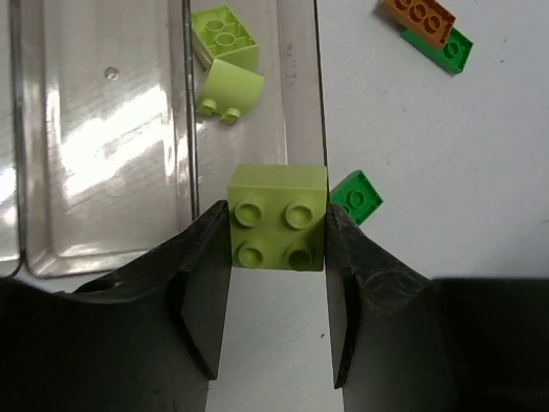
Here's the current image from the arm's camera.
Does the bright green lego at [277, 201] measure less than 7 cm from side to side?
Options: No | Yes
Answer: Yes
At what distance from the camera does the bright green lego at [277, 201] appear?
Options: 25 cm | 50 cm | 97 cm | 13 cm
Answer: 13 cm
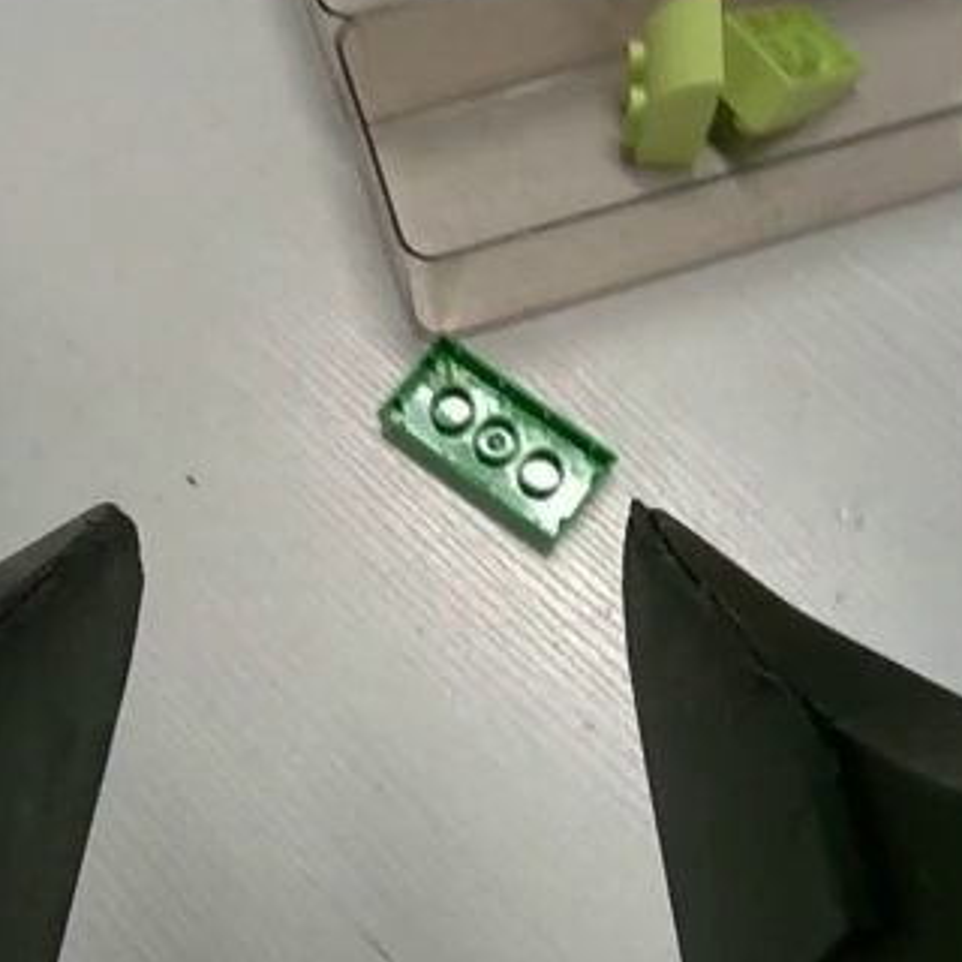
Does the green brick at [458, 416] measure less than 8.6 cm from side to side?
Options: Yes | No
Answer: Yes
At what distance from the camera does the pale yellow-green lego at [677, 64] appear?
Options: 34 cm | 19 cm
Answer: 34 cm
